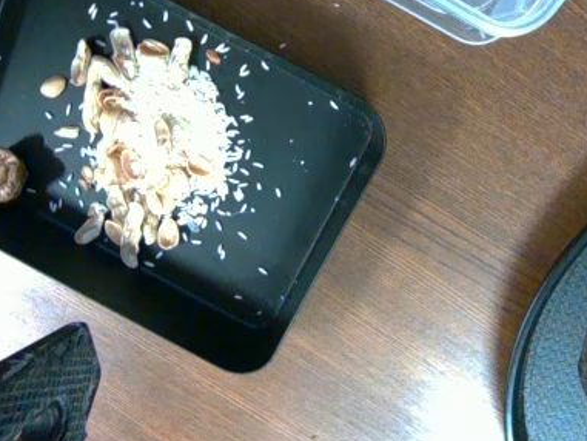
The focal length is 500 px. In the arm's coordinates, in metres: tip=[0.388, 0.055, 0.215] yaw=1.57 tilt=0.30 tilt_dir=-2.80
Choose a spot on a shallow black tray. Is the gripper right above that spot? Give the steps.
Shallow black tray: pixel (310, 270)
Spot straight below the gripper: (379, 166)
Offset right in the image ≈ -0.044 m
Offset up in the image ≈ -0.070 m
Image right, in the arm's axes = (cos(yaw), sin(yaw)) = (cos(1.57), sin(1.57)) = (0.001, 1.000)
Image up, in the arm's axes = (-sin(yaw), cos(yaw)) = (-1.000, 0.001)
Move = offset right × image right + offset up × image up = -0.044 × (0.001, 1.000) + (-0.070) × (-1.000, 0.001) = (0.070, -0.044) m
Goal = tip + move = (0.388, 0.055) + (0.070, -0.044) = (0.458, 0.011) m
Distance to move = √(0.070² + (-0.044)²) = 0.083 m
Lined up (within 0.02 m)? 0.083 ≥ 0.02, so no
